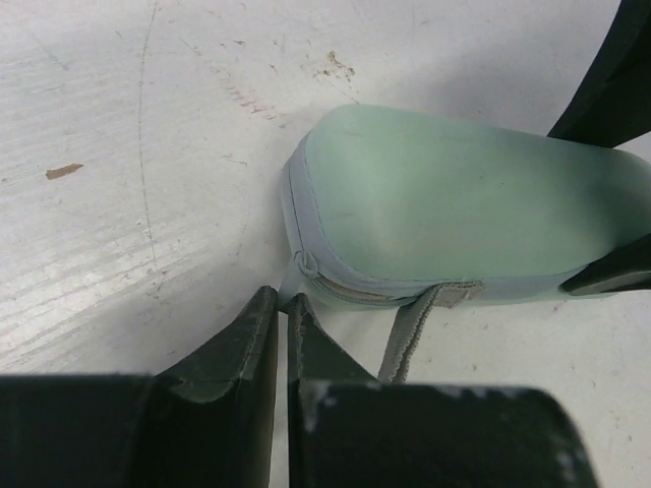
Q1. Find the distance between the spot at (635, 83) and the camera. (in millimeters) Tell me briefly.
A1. Looks like 173 mm.

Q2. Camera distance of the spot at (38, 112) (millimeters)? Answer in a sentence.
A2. It's roughly 154 mm from the lens.

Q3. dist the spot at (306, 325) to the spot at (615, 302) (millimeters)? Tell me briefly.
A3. About 224 mm.

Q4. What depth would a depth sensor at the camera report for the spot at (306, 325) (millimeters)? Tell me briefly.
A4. 106 mm.

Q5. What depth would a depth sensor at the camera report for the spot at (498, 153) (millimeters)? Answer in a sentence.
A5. I'd say 171 mm.

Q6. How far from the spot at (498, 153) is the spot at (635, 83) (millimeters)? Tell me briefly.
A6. roughly 58 mm

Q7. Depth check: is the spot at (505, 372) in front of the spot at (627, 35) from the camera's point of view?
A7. No.

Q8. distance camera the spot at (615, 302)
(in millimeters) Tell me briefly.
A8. 255 mm, roughly.

